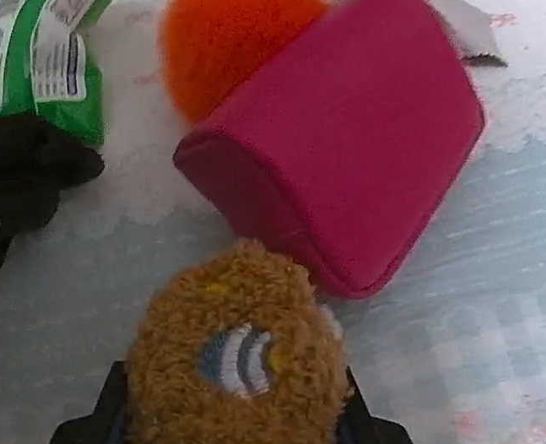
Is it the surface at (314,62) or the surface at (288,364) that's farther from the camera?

surface at (314,62)

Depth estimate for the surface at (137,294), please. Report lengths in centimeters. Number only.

16.5

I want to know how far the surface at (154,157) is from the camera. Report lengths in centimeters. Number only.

19.5

